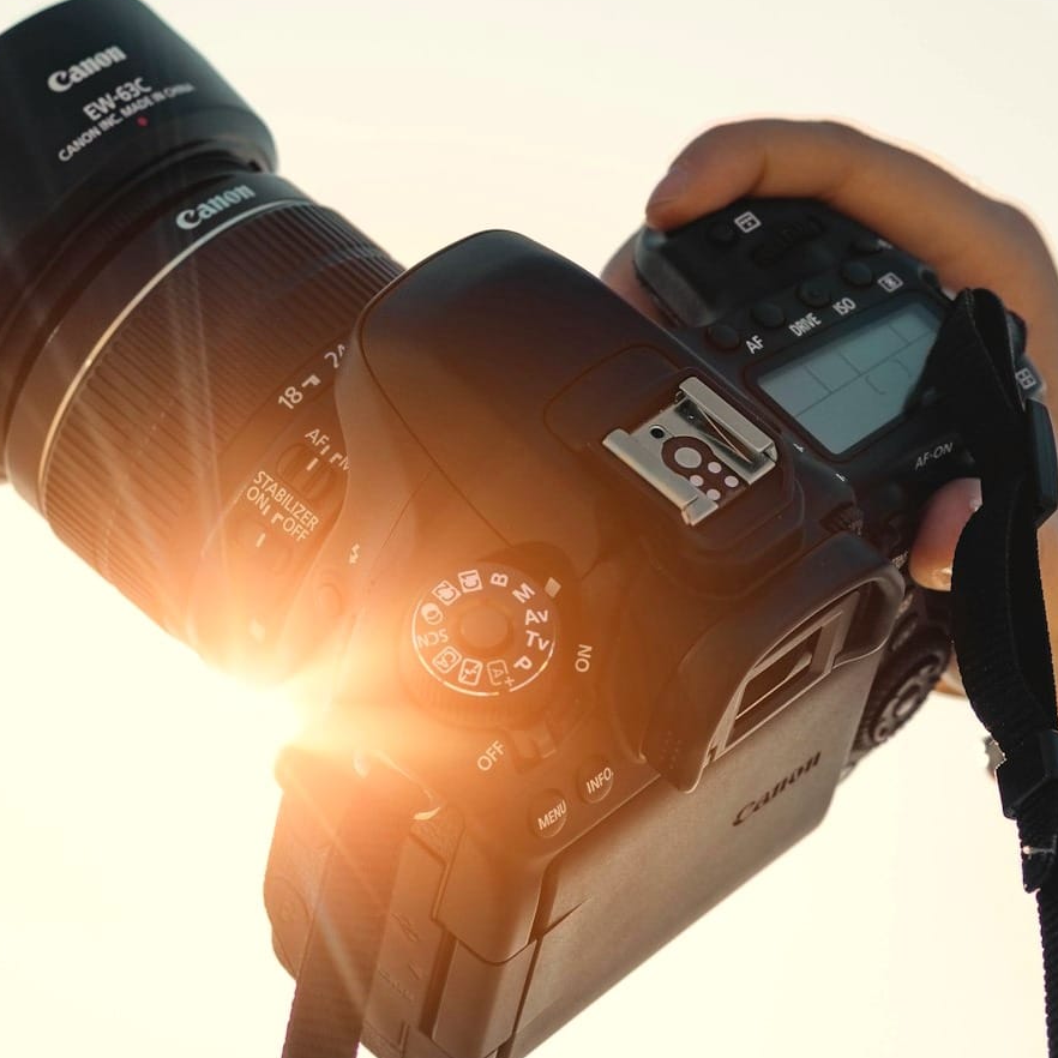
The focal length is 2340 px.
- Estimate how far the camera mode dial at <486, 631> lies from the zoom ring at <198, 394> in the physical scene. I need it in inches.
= 4.3
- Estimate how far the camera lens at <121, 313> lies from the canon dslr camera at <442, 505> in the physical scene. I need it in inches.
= 4.3
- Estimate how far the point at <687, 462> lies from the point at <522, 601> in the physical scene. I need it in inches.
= 1.1
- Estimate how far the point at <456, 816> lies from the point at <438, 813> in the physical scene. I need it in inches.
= 0.1
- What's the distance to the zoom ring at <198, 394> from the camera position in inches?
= 15.0
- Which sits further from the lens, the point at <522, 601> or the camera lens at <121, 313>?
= camera lens at <121, 313>
